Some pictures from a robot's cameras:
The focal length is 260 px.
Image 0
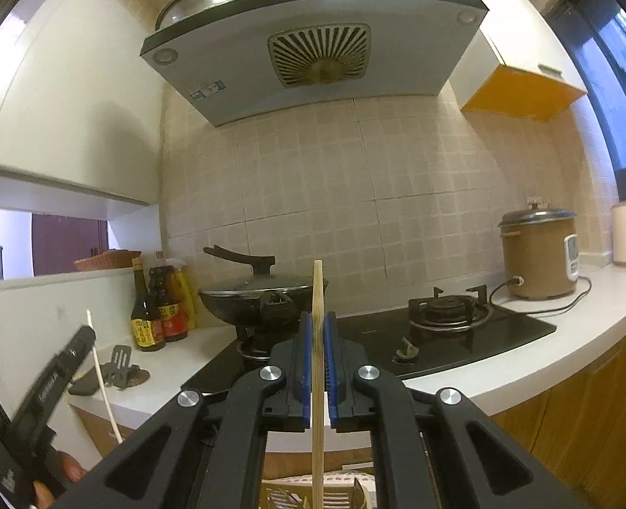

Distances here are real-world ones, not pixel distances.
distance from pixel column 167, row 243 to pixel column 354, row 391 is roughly 102.8 centimetres
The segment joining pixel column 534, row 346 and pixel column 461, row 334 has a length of 16.6 centimetres.
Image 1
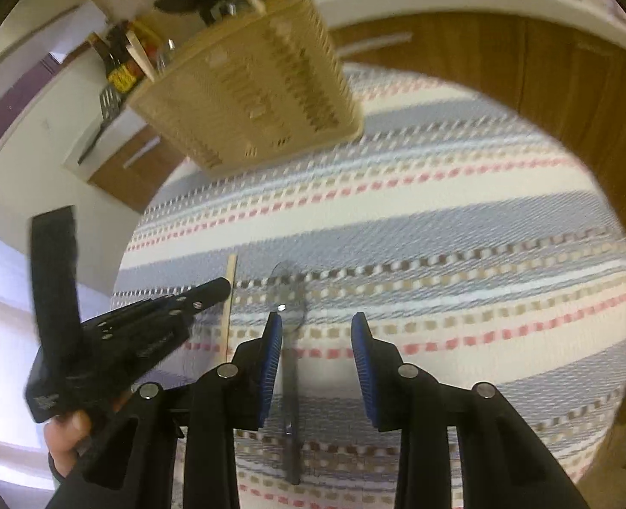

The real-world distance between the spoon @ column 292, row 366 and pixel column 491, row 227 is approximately 17.4 centimetres.
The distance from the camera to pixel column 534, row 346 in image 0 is 30.9 centimetres.
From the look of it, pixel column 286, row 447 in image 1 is 15.3 centimetres from the camera.
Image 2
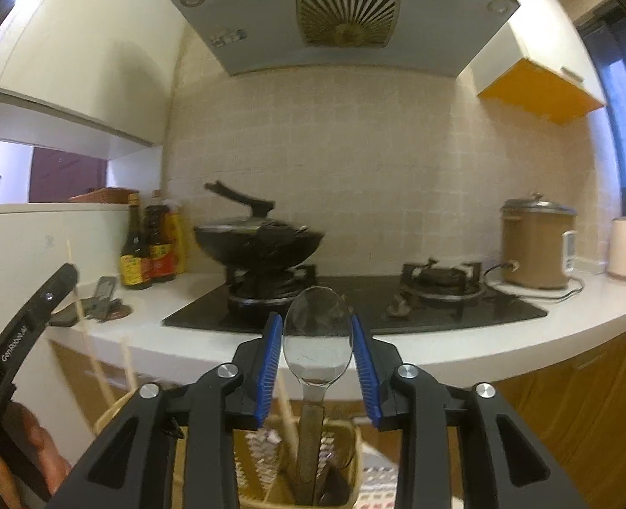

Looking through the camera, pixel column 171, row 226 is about 78.8 centimetres away.
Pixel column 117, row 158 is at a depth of 84.5 centimetres.
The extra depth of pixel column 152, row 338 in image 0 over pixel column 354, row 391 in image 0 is 54.1 centimetres.
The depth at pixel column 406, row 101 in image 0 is 82.9 centimetres.
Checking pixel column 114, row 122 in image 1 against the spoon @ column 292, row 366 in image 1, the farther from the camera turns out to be pixel column 114, row 122 in image 1.
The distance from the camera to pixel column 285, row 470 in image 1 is 14.5 centimetres.
